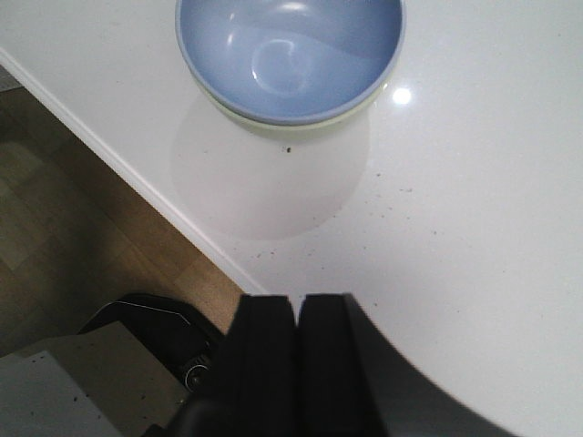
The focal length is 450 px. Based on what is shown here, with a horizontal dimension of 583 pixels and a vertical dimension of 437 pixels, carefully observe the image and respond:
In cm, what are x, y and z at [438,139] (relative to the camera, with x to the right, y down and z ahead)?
(10.7, -4.9, 32.2)

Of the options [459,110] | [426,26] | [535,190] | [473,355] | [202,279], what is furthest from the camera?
[202,279]

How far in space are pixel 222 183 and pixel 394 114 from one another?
135mm

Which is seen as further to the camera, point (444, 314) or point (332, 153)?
point (332, 153)

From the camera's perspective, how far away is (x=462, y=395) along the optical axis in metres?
0.269

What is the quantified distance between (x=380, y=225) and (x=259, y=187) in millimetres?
88

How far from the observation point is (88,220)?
1114mm

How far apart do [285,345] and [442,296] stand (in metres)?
0.222

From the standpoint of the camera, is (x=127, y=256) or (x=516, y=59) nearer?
(x=516, y=59)

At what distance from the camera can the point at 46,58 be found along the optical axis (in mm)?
357

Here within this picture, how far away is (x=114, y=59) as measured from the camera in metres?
0.354

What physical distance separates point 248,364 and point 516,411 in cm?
24.7

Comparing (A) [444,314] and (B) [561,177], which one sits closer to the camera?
(A) [444,314]

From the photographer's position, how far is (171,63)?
0.351 metres

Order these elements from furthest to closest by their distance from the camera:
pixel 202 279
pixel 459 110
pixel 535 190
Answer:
pixel 202 279
pixel 459 110
pixel 535 190

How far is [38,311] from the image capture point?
105.1 cm

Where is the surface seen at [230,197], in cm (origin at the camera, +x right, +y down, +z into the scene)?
(-4.0, -0.8, 31.5)

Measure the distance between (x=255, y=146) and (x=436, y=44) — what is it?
16.1cm

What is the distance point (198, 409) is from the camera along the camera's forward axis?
73 mm

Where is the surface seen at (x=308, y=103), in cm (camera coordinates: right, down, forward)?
(1.4, -7.4, 31.6)

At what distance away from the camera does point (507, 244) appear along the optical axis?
0.296m

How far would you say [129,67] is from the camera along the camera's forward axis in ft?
1.152

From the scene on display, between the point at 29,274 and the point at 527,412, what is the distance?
1.114 m
